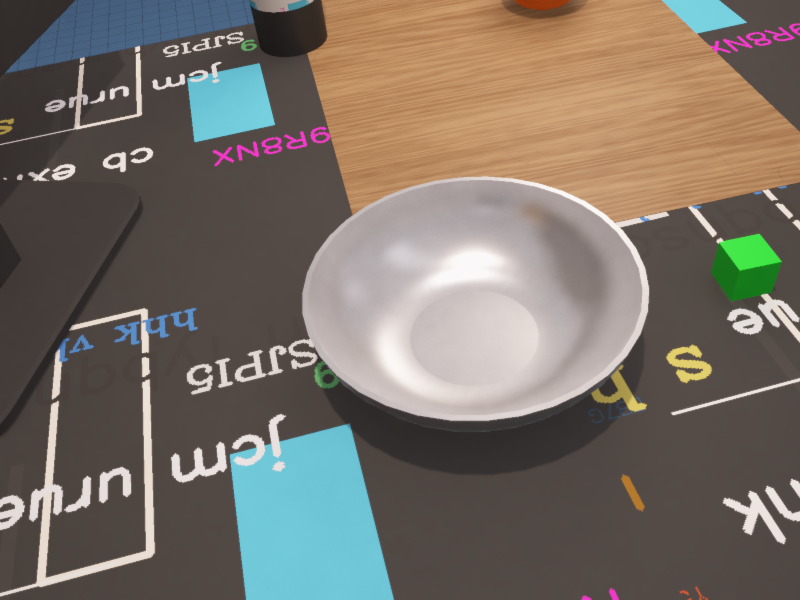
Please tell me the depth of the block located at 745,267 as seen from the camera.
Around 42 cm
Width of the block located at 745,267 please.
Around 4 cm
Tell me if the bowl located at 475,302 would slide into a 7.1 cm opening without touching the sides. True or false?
False
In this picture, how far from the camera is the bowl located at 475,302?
Around 45 cm
